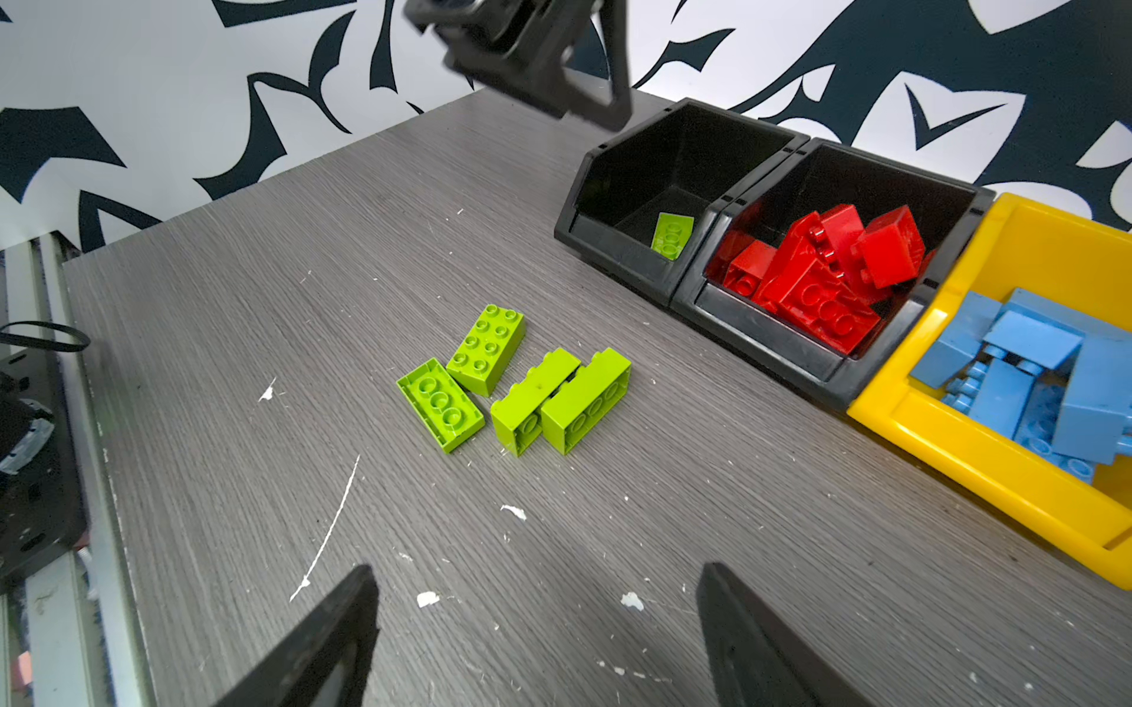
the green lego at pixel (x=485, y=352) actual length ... 6.6 centimetres
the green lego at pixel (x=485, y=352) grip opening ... 3.6 centimetres
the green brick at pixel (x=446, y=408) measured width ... 3.2 centimetres
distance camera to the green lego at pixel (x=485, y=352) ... 28.2 centimetres
